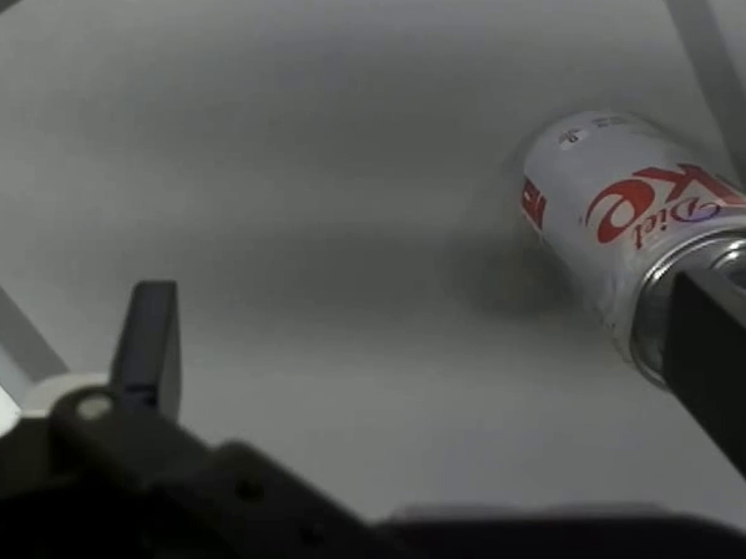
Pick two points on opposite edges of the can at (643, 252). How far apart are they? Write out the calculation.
Physical size ≈ 5.2 cm
Opposite edges: (582, 296), (737, 186)
Apparent size = √((737 - 582)² + (296 - 186)²) = 190 px
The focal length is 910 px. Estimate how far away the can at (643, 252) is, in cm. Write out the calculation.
Depth = focal length × physical size / apparent size = 910 × 5.2 / 190 = 24.9 cm
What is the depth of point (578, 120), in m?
0.323
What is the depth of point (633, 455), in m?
0.397
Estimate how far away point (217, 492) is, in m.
0.090
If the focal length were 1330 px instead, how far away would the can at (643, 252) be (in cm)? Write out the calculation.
Depth = focal length × physical size / apparent size = 1330 × 5.2 / 190 = 36.4 cm
